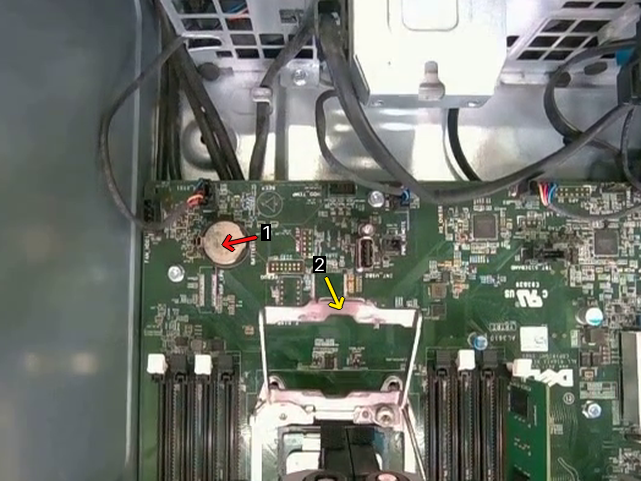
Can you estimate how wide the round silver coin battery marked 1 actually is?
2.2 cm.
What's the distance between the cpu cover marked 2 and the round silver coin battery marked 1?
6.1 cm.
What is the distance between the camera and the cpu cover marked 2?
22.5 cm.
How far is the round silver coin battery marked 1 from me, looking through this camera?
22.4 cm.
